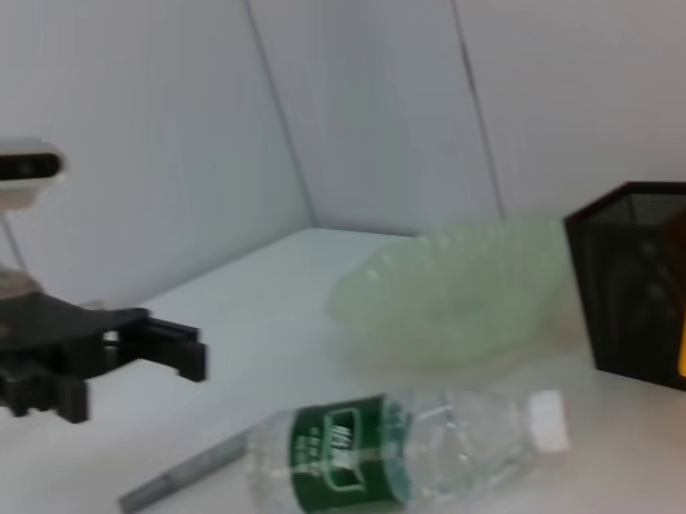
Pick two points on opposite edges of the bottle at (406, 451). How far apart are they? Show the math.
Physical size ≈ 17.5 cm
Edge pixels: (248, 465), (567, 438)
Size in the image = √((567 − 248)² + (465 − 438)²) = 320 px
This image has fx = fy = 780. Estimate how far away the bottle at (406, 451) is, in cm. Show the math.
Depth = focal length × physical size ÷ size in the image = 780 × 17.5 ÷ 320 = 42.7 cm
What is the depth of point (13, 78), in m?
0.87
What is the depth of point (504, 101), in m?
0.73
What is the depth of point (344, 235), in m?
1.01
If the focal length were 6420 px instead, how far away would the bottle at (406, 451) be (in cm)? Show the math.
Depth = focal length × physical size ÷ size in the image = 6420 × 17.5 ÷ 320 = 351.1 cm
